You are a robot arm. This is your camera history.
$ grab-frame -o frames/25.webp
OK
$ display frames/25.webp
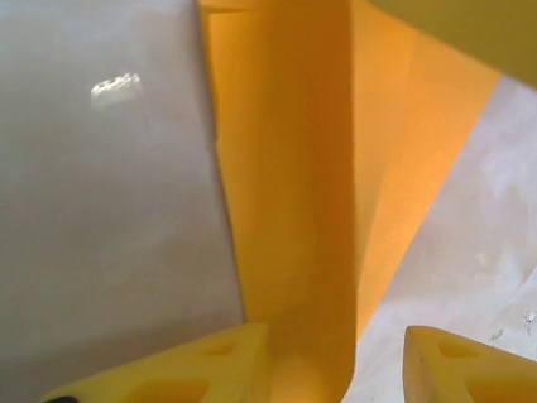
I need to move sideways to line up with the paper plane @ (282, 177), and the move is 0.4 inches left.
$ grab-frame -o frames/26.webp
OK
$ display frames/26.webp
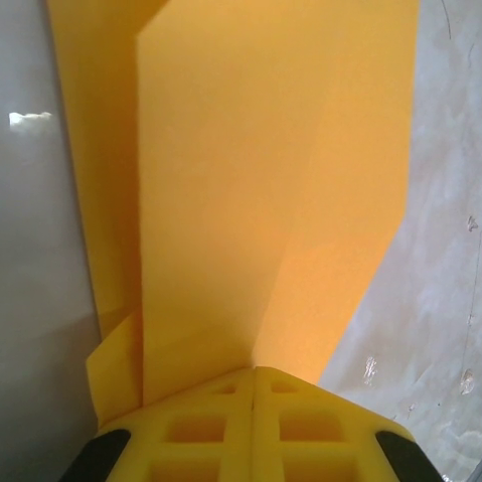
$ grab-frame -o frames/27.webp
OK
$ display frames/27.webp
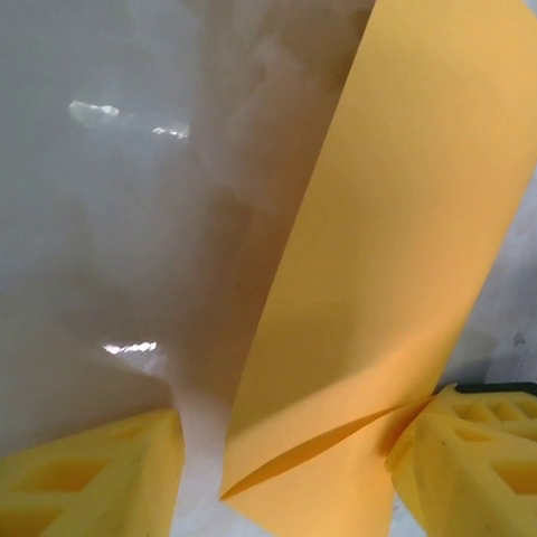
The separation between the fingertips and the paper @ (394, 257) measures 1.9 inches.
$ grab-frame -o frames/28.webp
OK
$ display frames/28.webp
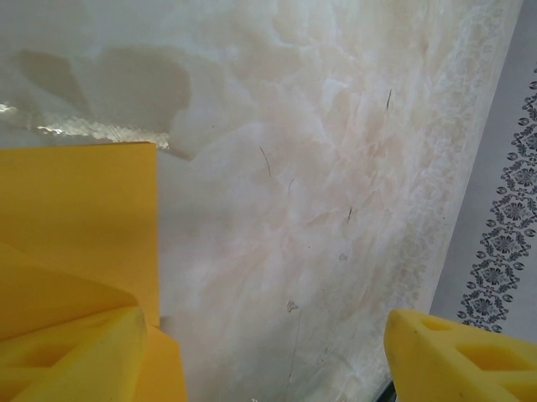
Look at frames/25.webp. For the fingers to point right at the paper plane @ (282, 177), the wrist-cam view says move up.
